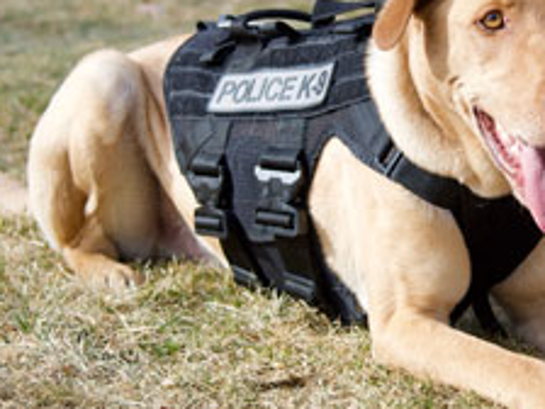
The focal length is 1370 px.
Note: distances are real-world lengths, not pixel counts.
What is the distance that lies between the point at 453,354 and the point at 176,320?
1002 mm

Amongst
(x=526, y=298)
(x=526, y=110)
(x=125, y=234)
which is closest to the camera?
(x=526, y=110)

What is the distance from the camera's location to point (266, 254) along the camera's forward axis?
4.05 metres

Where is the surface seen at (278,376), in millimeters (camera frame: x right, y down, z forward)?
(17, 438, 3527)

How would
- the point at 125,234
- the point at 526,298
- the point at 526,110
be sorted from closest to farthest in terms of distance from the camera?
the point at 526,110 < the point at 526,298 < the point at 125,234

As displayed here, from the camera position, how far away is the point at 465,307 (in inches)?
145

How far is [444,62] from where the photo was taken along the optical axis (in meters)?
3.28

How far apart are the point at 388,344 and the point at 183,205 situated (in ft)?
3.66

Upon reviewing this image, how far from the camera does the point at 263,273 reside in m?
4.14

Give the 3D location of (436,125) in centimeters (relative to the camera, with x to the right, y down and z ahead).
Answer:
(42, -20, 345)

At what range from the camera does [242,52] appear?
4.23 meters

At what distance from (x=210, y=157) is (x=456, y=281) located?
912 millimetres

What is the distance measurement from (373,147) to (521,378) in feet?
2.46

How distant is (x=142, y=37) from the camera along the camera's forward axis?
30.6 ft

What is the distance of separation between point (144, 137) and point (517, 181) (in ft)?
5.43

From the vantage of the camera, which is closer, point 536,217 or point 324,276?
point 536,217

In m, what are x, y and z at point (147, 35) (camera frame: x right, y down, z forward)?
(-0.85, -1.15, 9.43)

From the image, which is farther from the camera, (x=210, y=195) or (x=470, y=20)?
(x=210, y=195)

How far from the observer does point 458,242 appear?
3.47 meters

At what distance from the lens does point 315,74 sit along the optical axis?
3.84m

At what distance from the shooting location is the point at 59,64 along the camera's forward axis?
8.18m

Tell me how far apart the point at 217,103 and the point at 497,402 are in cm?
138

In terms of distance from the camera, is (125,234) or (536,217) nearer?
(536,217)
